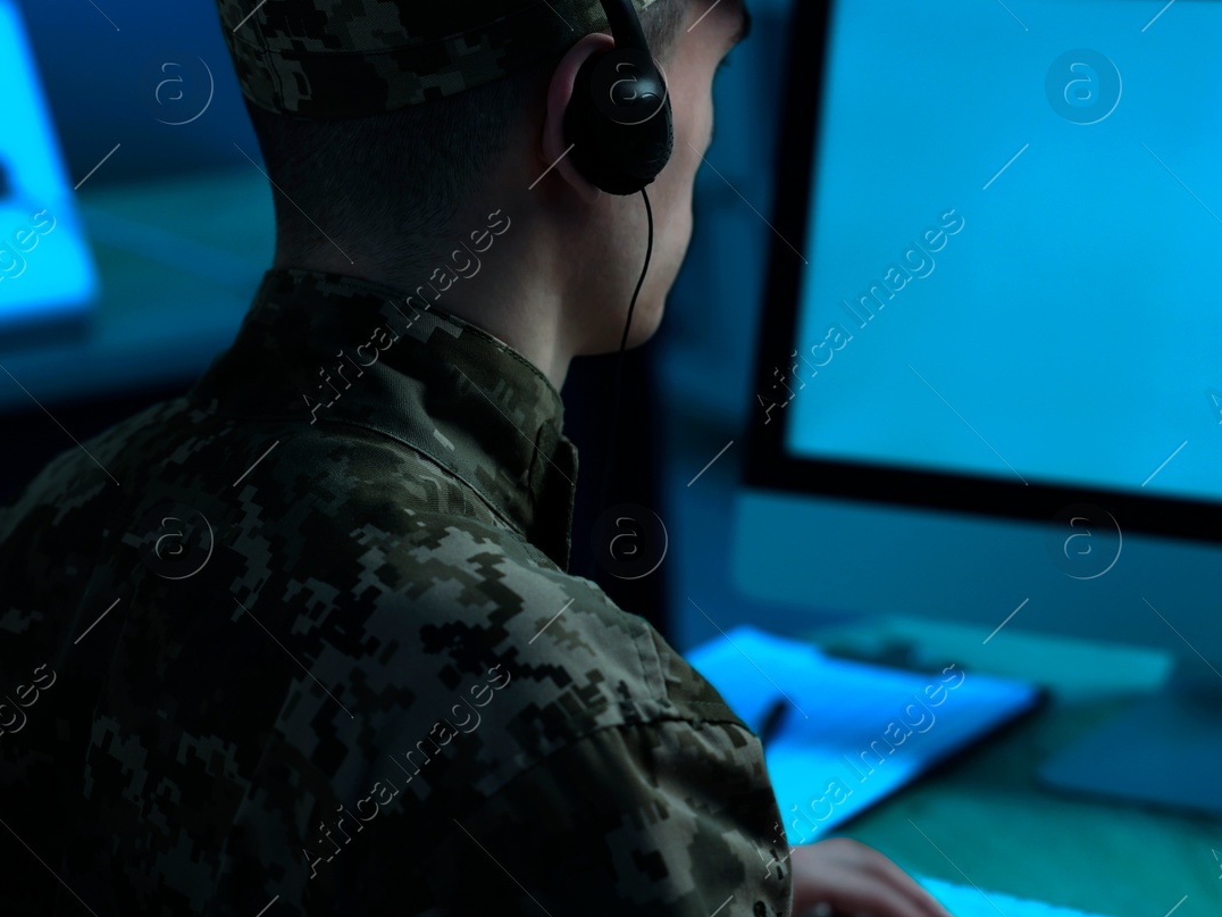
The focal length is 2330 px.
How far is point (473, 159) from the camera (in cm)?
106.5
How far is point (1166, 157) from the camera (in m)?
1.39
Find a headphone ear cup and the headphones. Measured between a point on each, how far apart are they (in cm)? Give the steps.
Headphone ear cup: at (619, 121), depth ≈ 105.1 cm
Headphones: at (613, 74), depth ≈ 104.9 cm
Gap in the image plane ≈ 2.1 cm
Depth gap = 105.1 − 104.9 = 0.2 cm
Total distance = √(gap in the image plane² + depth gap²) = √(2.1² + 0.2²) = 2.1 cm
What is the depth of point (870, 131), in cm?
146.0
